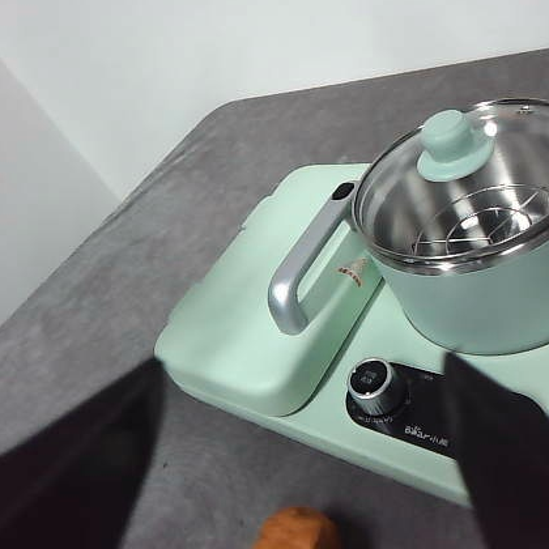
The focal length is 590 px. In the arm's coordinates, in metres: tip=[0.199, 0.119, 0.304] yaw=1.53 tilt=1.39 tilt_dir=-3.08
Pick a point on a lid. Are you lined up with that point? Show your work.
Lid: pixel (485, 182)
Spot straight below the gripper: below the image
Offset right in the image ≈ 0.063 m
Offset up in the image ≈ 0.243 m
Image right, in the arm's axes = (cos(yaw), sin(yaw)) = (cos(1.53), sin(1.53)) = (0.041, 0.999)
Image up, in the arm's axes = (-sin(yaw), cos(yaw)) = (-0.999, 0.041)
Move = offset right · image right + offset up · image up = 0.063 · (0.041, 0.999) + 0.243 · (-0.999, 0.041) = (-0.240, 0.073) m
New position = tip + move = (0.199, 0.119) + (-0.240, 0.073) = (-0.041, 0.192) m
Length of the move = √((-0.240)² + 0.073²) = 0.251 m
Lined up (within 0.02 m)? 0.251 ≥ 0.02, so no
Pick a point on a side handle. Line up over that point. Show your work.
Side handle: pixel (284, 306)
Spot straight below the gripper: below the image
Offset right in the image ≈ -0.098 m
Offset up in the image ≈ 0.240 m
Image right, in the arm's axes = (cos(yaw), sin(yaw)) = (cos(1.53), sin(1.53)) = (0.041, 0.999)
Image up, in the arm's axes = (-sin(yaw), cos(yaw)) = (-0.999, 0.041)
Move = offset right · image right + offset up · image up = -0.098 · (0.041, 0.999) + 0.240 · (-0.999, 0.041) = (-0.244, -0.088) m
New position = tip + move = (0.199, 0.119) + (-0.244, -0.088) = (-0.045, 0.031) m
Length of the move = √((-0.244)² + (-0.088)²) = 0.259 m
Lined up already (within 0.02 m)? 0.259 ≥ 0.02, so no
